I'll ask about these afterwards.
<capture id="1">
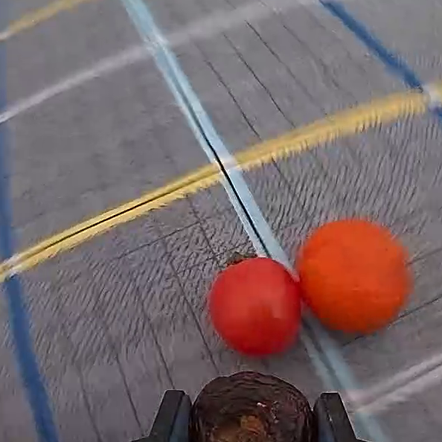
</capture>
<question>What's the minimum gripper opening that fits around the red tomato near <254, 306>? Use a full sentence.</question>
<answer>The physical width of the red tomato near <254, 306> comes out to 2.8 cm.</answer>
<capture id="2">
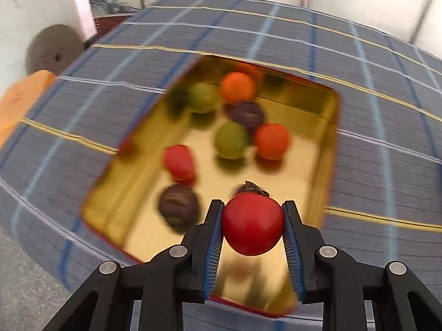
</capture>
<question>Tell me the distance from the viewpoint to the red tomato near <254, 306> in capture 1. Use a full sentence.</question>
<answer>Along the camera's viewing axis, the red tomato near <254, 306> in capture 1 is 13.1 cm out.</answer>
